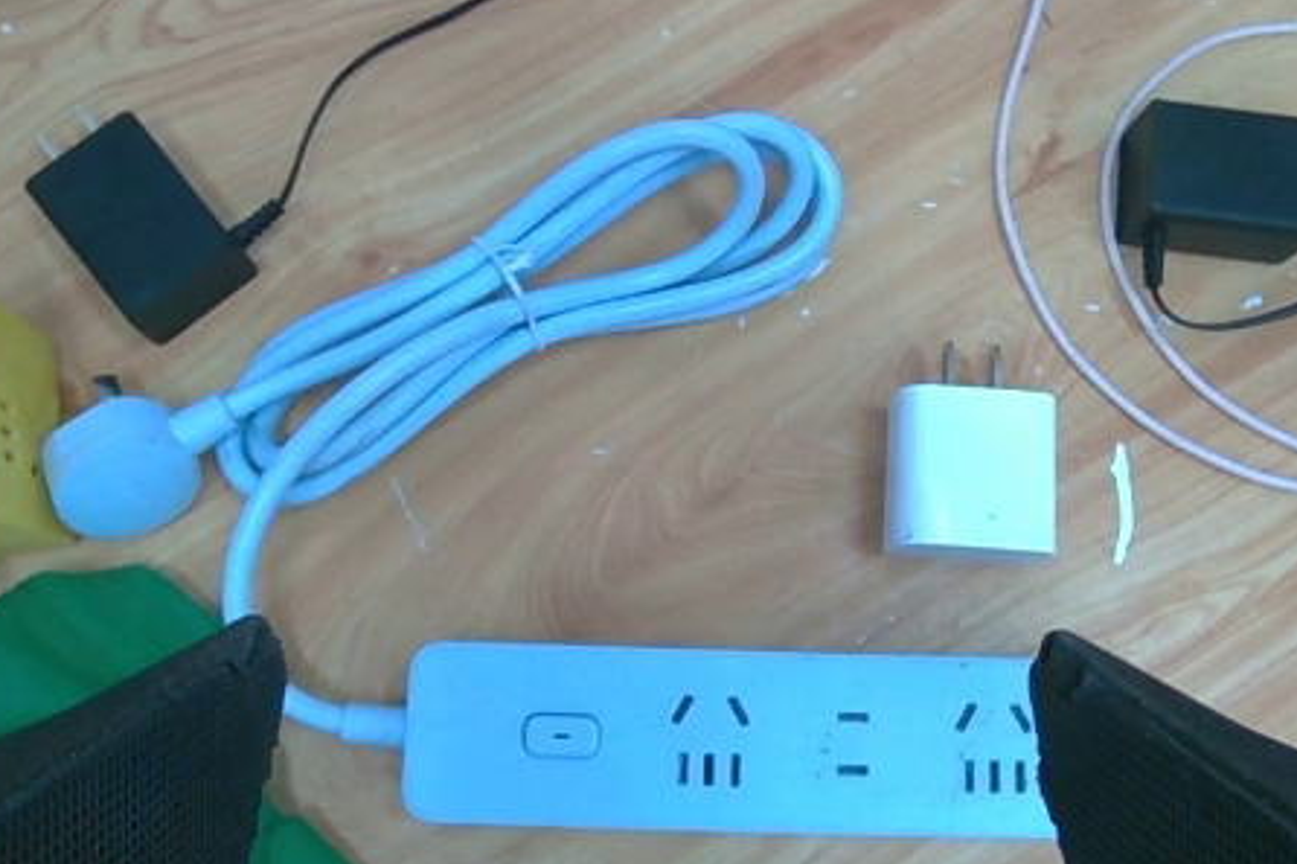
**Question:** To place the black adapter at the small white wall charger, which direction across the image would it travel, left or right?
**Answer:** Right

**Question:** To put the long white plastic power strip where the small white wall charger is, should it go right or left in the photo?
**Answer:** Right

**Question:** Is the small white wall charger too wide for the robot's fingers, which open to 2.8cm? Answer yes or no.
**Answer:** Yes

**Question:** In the image, should the small white wall charger move up or down to reach the long white plastic power strip?
**Answer:** Down

